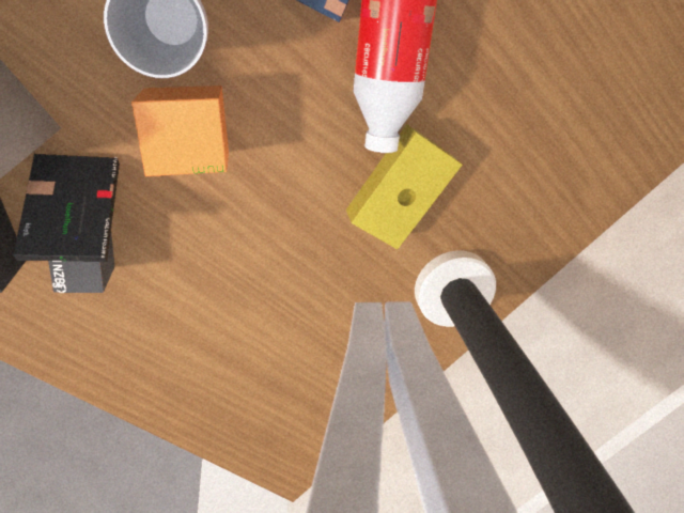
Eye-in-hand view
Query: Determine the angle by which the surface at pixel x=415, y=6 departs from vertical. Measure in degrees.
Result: 79°
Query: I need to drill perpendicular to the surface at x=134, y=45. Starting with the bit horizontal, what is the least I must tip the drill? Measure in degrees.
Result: 6°
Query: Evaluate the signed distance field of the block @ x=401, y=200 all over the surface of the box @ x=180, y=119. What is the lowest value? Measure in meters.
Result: 0.130 meters
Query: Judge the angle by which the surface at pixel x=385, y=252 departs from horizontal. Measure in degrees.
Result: 0°
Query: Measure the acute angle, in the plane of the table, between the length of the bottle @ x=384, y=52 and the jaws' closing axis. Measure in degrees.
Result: 85°
